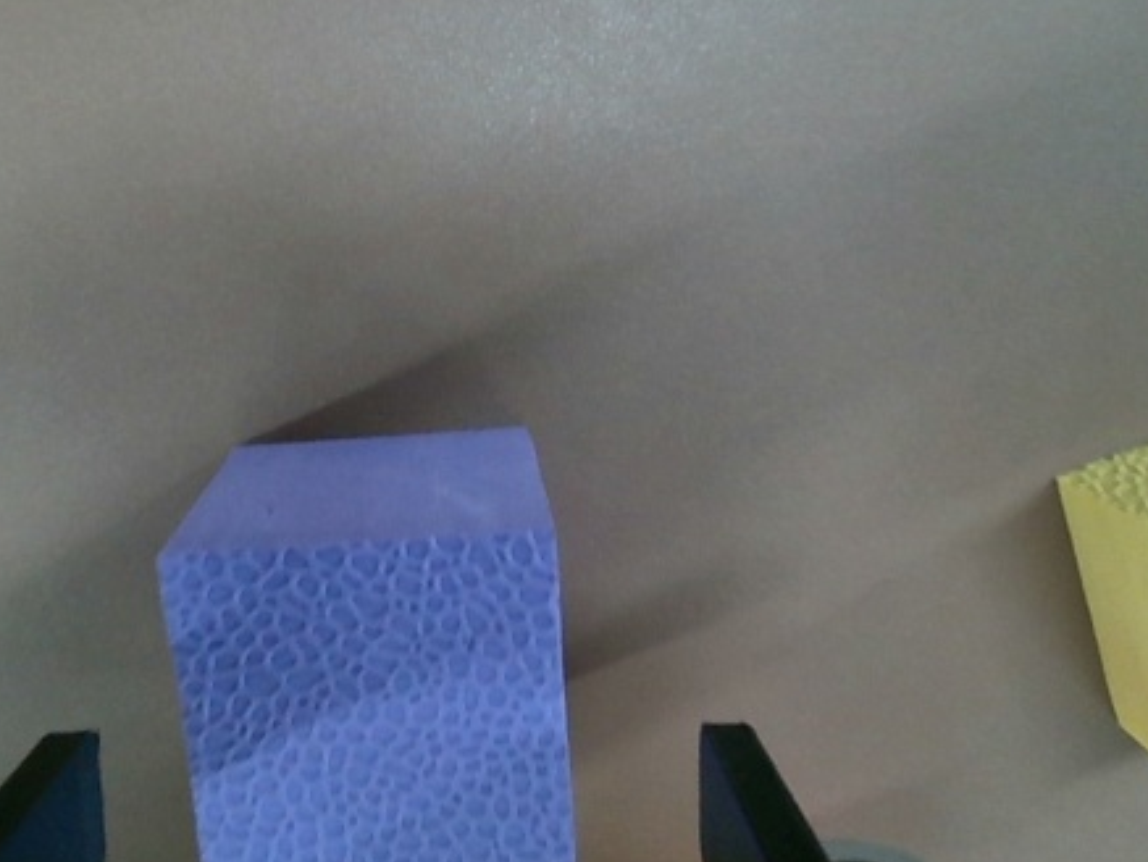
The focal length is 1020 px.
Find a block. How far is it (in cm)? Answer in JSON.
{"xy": [361, 592], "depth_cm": 15.6}
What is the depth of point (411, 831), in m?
0.16
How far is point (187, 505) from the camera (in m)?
0.21
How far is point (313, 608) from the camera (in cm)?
15.6
